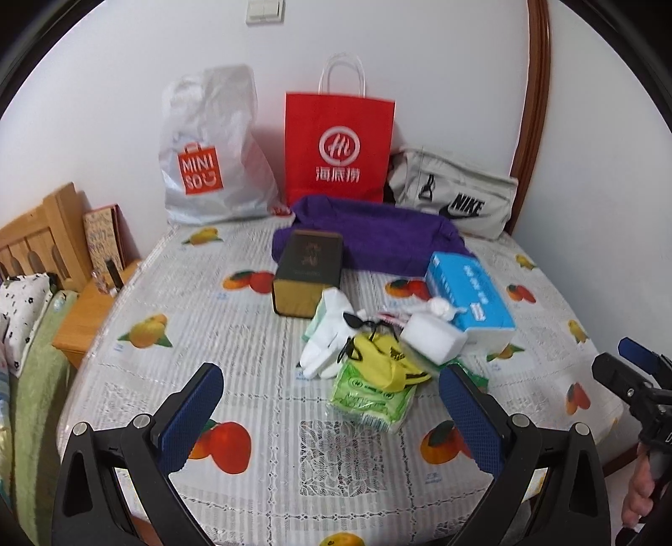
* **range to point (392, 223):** 54.5 cm.
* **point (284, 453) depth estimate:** 20.1 cm.
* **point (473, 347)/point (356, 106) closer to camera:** Point (473, 347).
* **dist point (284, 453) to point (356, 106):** 57.7 cm.
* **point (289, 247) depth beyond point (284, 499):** 17.6 cm.
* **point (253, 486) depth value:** 17.1 cm.
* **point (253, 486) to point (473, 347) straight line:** 29.4 cm.
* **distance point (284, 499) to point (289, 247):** 29.7 cm.
